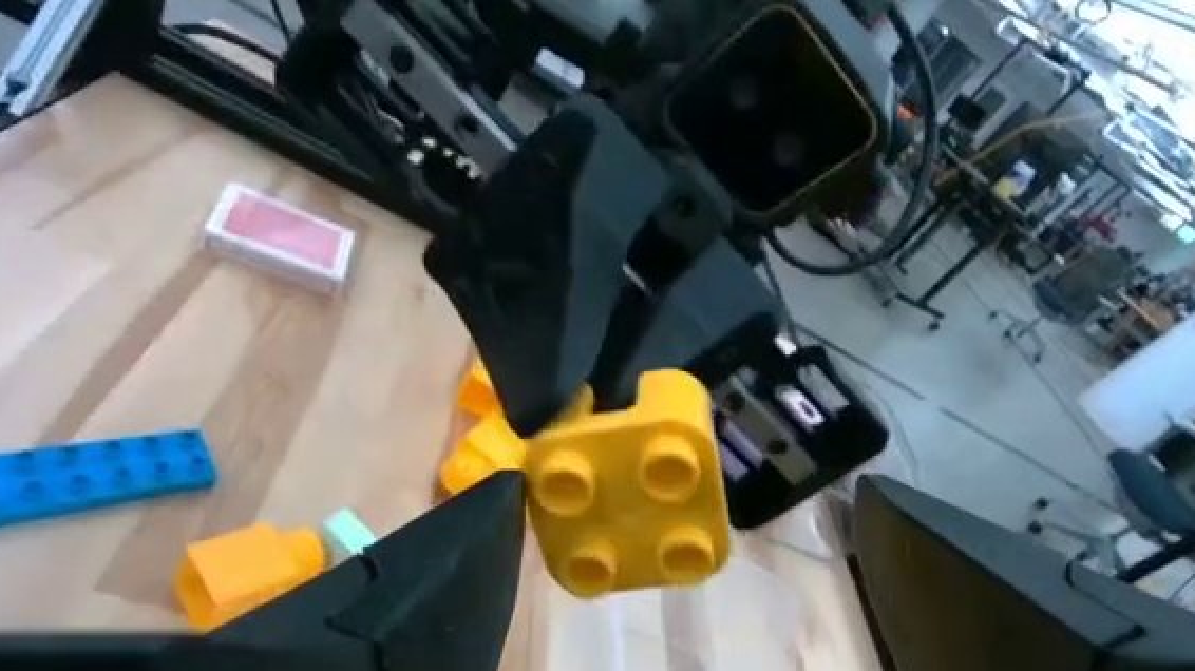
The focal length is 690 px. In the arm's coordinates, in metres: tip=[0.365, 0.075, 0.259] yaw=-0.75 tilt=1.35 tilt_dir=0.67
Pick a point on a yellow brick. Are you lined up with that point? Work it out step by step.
Yellow brick: pixel (626, 475)
Spot straight below the gripper: (689, 504)
Error right in the image ≈ -0.011 m
Error up in the image ≈ 0.002 m
Image right, in the arm's axes = (cos(yaw), sin(yaw)) = (cos(-0.75), sin(-0.75)) = (0.732, -0.682)
Image up, in the arm's axes = (-sin(yaw), cos(yaw)) = (0.682, 0.732)
Move = error right × image right + error up × image up = -0.011 × (0.732, -0.682) + 0.002 × (0.682, 0.732) = (-0.007, 0.009) m
Target = tip + move = (0.365, 0.075) + (-0.007, 0.009) = (0.358, 0.084) m
Length of the move = √((-0.007)² + 0.009²) = 0.011 m
Lined up (within 0.02 m)? 0.011 < 0.02, so yes
